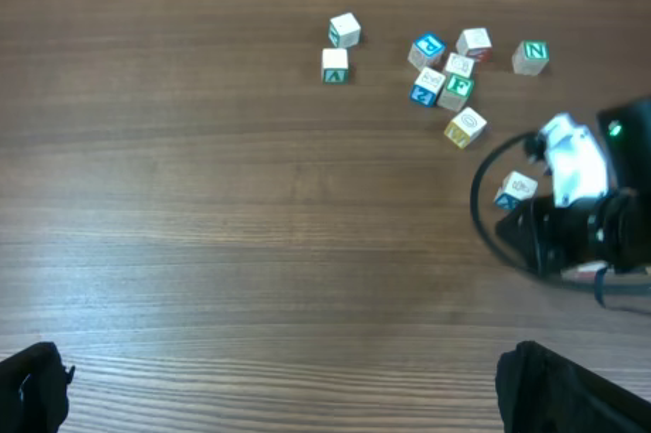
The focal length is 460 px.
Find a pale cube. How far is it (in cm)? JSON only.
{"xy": [466, 126], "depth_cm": 52.7}
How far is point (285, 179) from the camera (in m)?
0.54
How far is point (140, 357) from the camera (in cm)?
45.7
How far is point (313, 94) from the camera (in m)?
0.58
